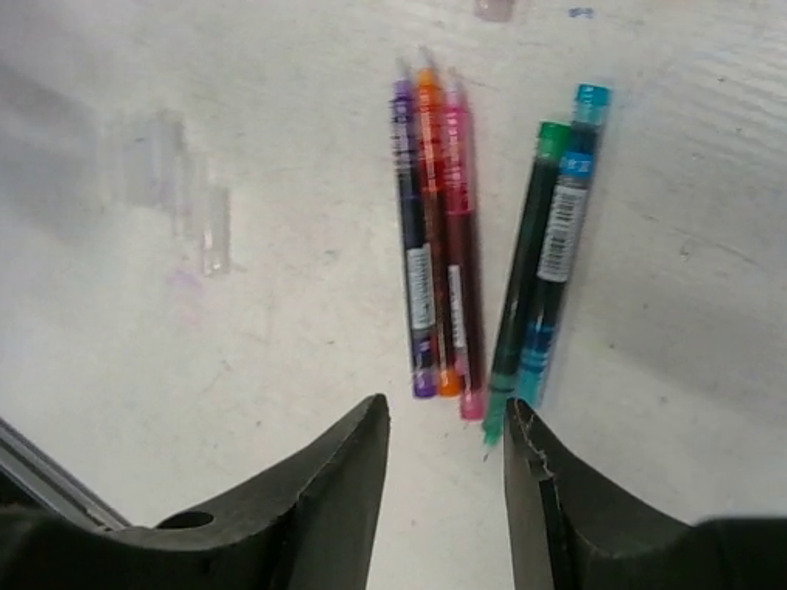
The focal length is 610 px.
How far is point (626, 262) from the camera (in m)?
0.192
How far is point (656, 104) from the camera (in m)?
0.175
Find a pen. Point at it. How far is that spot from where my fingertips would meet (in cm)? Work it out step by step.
Where the fingertips would meet: at (444, 411), depth ≈ 14.9 cm
Pen: at (553, 133), depth ≈ 18.4 cm
Ahead = object depth − fingertip depth = 18.4 − 14.9 = 3.5 cm
Right of the fingertips ≈ 3.2 cm
Down from the fingertips ≈ -8.0 cm
Distance = √(ahead² + right² + down²) = √(3.5² + 3.2² + (-8.0)²) = 9.3 cm
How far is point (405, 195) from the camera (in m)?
0.216
